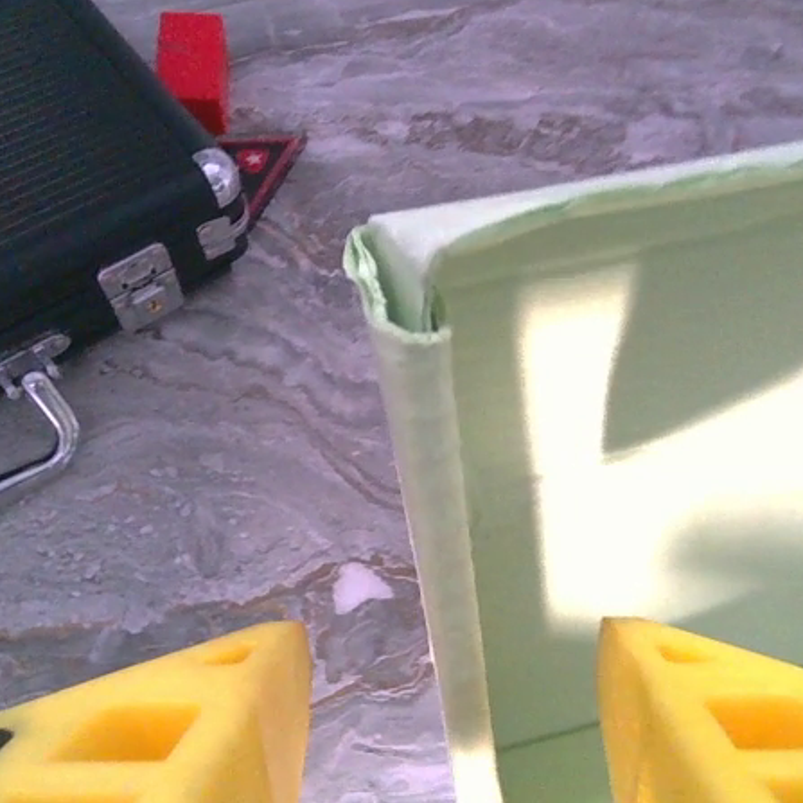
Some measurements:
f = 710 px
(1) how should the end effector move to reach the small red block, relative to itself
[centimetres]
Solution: To touch the small red block, the robot must shift its gripper 12.4 cm to the left, 8.1 cm up and 30.9 cm forward.
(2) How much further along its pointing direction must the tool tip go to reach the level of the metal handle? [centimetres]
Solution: The along-axis distance from the fingertips to the metal handle works out to 14.4 cm.
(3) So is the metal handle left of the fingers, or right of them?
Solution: Horizontally, the metal handle is offset from the gripper to the left.
